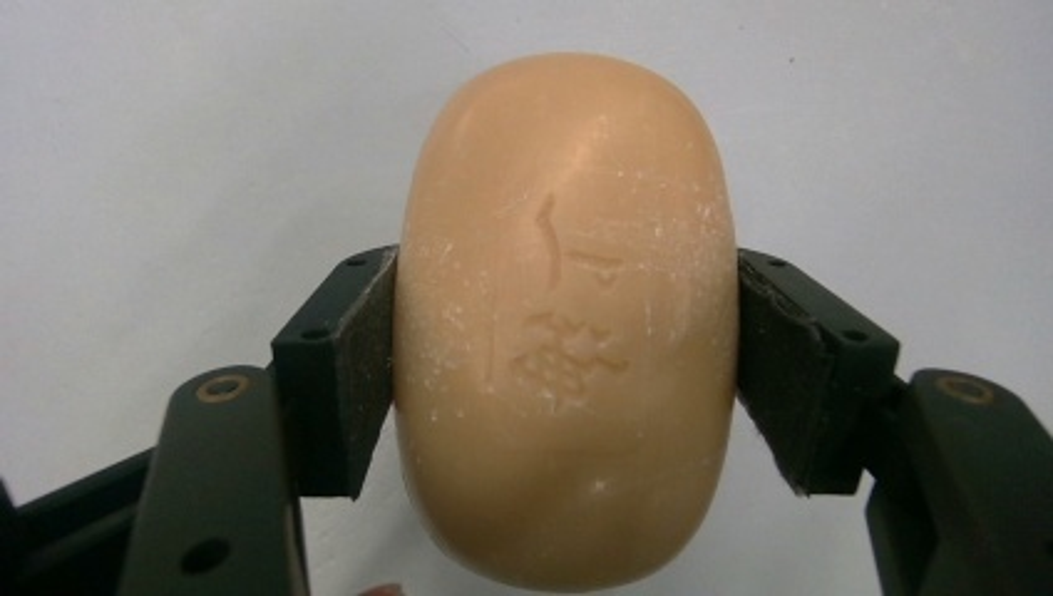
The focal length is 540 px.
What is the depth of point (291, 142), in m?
0.163
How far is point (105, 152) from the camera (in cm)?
16.0
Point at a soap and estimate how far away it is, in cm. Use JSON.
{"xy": [567, 279], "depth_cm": 7.7}
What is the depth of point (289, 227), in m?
0.158
